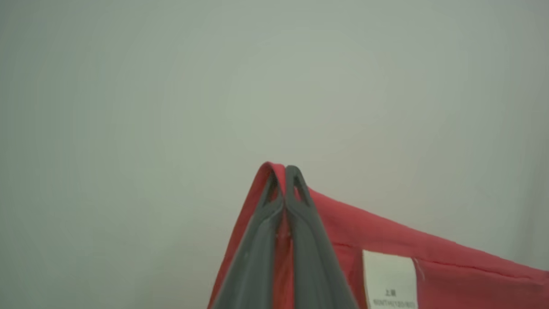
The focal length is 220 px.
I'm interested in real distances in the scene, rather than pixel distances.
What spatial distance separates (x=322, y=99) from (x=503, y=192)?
1.463 feet

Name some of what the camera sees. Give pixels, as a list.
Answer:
- garment (467, 290)

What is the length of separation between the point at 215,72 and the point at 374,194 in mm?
304

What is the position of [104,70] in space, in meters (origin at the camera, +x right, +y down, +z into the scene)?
(-0.154, -0.077, 0.202)

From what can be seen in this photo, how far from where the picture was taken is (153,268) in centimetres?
20.4

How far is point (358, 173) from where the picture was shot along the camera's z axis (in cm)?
34.7

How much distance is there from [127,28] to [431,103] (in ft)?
1.48

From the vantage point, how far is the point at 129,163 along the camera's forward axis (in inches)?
8.05

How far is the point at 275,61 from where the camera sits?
10.21 inches

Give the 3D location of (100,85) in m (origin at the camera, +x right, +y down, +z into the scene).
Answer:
(-0.156, -0.062, 0.200)

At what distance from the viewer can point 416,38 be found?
1.191ft

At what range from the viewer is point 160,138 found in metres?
0.21

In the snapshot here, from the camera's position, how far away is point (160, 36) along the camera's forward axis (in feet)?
0.72

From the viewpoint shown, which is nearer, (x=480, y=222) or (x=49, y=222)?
(x=49, y=222)

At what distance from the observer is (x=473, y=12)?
1.338 feet

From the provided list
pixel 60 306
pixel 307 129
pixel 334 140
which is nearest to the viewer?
pixel 60 306

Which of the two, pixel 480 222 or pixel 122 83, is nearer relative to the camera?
pixel 122 83

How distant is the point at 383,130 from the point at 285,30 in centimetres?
21.8
